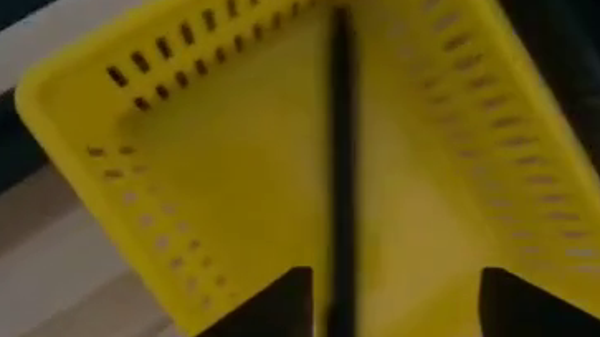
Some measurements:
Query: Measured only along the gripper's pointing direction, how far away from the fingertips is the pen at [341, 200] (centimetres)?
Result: 7.4
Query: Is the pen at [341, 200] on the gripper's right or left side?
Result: left
